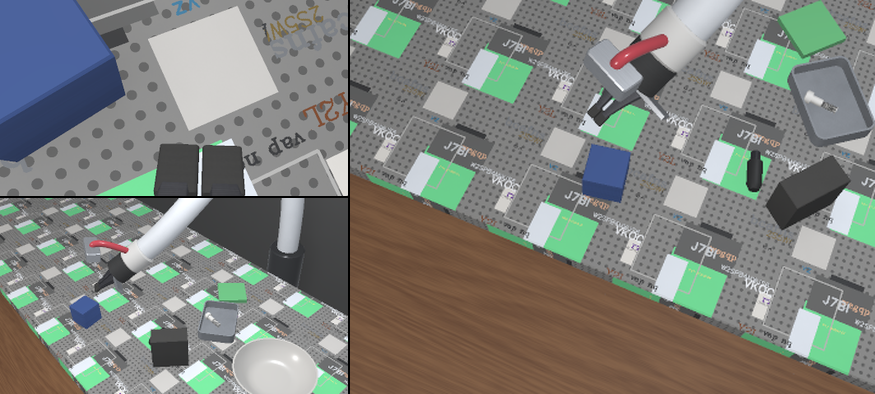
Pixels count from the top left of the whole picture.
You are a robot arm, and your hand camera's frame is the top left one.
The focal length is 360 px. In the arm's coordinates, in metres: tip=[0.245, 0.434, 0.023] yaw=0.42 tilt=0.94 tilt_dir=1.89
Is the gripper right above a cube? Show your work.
Cube: pixel (15, 51)
Where the gripper would land if lowered vertically: (187, 159)
Offset right in the picture ≈ -0.049 m
Offset up in the picture ≈ 0.022 m
Picture right, in the arm's axes = (cos(yaw), sin(yaw)) = (cos(0.42), sin(0.42)) = (0.913, 0.408)
Picture up, in the arm's axes = (-sin(yaw), cos(yaw)) = (-0.408, 0.913)
Move = offset right × picture right + offset up × picture up = -0.049 × (0.913, 0.408) + 0.022 × (-0.408, 0.913) = (-0.054, 0.000) m
Target = tip + move = (0.245, 0.434) + (-0.054, 0.000) = (0.191, 0.434) m
Distance to move = √((-0.054)² + 0.000²) = 0.054 m
Lined up (within 0.02 m)? 0.054 ≥ 0.02, so no
